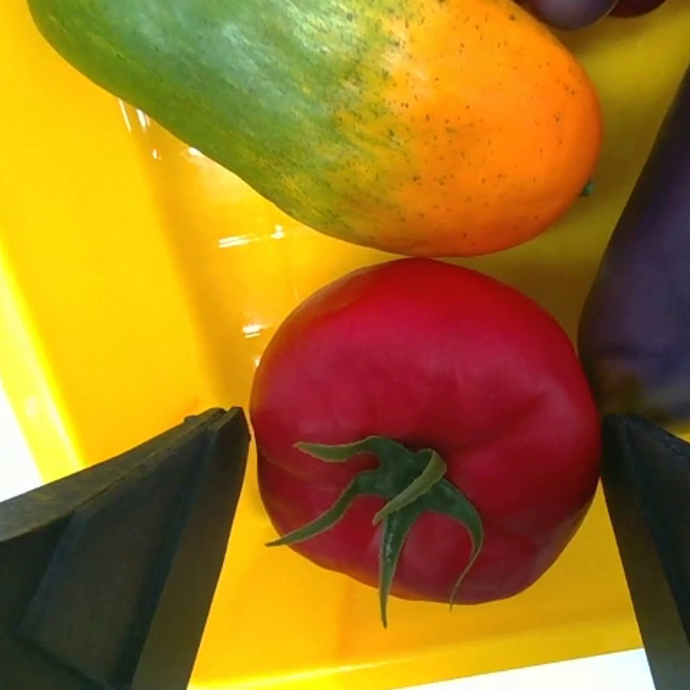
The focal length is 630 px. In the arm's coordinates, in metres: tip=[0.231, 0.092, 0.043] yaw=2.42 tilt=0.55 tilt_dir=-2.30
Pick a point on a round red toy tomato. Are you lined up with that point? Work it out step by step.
Round red toy tomato: at (423, 416)
Going straight down, the gripper lands at: (421, 420)
Error right in the picture ≈ 0.001 m
Error up in the picture ≈ 0.013 m
Picture right, in the arm's axes = (cos(yaw), sin(yaw)) = (cos(2.42), sin(2.42)) = (-0.751, 0.661)
Picture up, in the arm's axes = (-sin(yaw), cos(yaw)) = (-0.661, -0.751)
Move = error right × picture right + error up × picture up = 0.001 × (-0.751, 0.661) + 0.013 × (-0.661, -0.751) = (-0.009, -0.009) m
Goal = tip + move = (0.231, 0.092) + (-0.009, -0.009) = (0.222, 0.083) m
Distance to move = √((-0.009)² + (-0.009)²) = 0.013 m
Lined up (within 0.02 m)? 0.013 < 0.02, so yes
